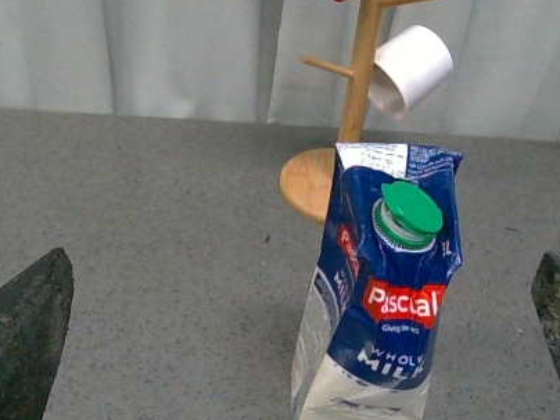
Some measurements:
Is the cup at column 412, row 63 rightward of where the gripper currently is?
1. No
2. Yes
2
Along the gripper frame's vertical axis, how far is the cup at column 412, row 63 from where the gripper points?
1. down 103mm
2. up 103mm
1
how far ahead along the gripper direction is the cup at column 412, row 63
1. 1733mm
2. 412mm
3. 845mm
2
